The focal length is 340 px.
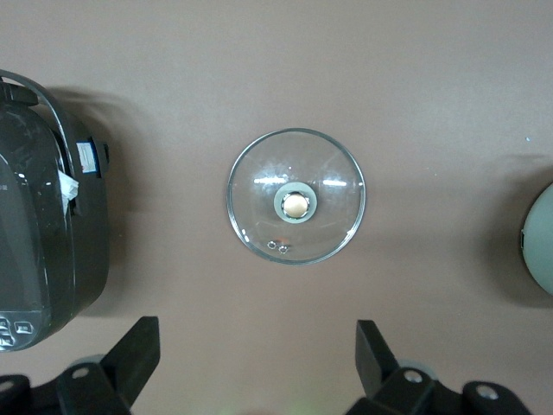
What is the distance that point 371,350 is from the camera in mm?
124

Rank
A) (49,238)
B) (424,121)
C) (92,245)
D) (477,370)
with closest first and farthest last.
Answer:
(49,238) → (92,245) → (424,121) → (477,370)

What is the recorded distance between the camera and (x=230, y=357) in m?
0.65

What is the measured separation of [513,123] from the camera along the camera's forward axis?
55.2 centimetres

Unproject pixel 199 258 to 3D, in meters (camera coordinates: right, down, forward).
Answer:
(-0.146, 0.087, 0.611)

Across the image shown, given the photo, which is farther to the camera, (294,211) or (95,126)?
(95,126)

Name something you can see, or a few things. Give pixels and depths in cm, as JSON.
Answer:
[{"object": "white sticker", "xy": [86, 158], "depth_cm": 49.5}]

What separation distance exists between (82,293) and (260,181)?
0.33 m

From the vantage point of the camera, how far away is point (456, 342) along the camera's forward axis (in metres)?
0.62

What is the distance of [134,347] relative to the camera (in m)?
0.12

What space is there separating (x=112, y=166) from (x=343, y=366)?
563 millimetres

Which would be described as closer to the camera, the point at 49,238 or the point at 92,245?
the point at 49,238

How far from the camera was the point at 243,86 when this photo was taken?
553 millimetres

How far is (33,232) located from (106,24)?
352 millimetres

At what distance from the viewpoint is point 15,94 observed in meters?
0.43

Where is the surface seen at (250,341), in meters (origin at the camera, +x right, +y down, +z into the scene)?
(-0.055, 0.249, 0.638)

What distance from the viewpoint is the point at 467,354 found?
0.63 metres

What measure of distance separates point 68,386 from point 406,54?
598 millimetres
